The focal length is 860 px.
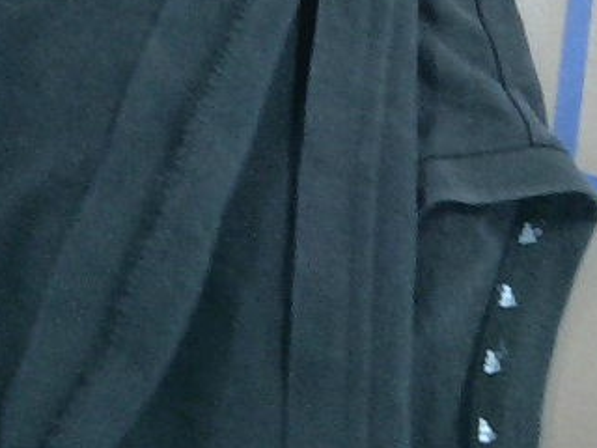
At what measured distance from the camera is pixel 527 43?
271 millimetres

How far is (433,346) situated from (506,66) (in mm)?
90

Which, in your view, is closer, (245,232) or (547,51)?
(245,232)

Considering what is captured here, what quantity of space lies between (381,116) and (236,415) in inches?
3.55

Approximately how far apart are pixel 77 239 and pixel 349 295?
0.235 ft

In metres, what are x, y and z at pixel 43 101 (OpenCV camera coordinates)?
(-0.064, -0.031, 0.220)

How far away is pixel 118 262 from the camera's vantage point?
0.711ft

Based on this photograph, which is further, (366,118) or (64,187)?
(366,118)

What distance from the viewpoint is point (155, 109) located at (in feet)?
0.748

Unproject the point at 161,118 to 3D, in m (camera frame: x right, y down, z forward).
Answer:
(-0.036, -0.028, 0.228)

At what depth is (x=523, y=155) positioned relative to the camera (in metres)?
0.256

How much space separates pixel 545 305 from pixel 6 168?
6.20 inches

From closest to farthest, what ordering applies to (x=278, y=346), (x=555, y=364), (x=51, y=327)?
(x=51, y=327) < (x=278, y=346) < (x=555, y=364)

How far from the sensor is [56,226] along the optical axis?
0.216 m

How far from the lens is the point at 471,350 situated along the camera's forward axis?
25.5cm

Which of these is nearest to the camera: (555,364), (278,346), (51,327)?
(51,327)

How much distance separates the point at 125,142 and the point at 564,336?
145mm

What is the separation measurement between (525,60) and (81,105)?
13.6 centimetres

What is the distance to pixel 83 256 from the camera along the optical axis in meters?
0.216

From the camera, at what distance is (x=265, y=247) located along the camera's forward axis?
0.770 ft

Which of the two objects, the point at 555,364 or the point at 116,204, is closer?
the point at 116,204

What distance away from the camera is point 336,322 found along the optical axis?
23.1cm

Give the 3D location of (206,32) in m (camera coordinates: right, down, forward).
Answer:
(-0.025, -0.052, 0.234)
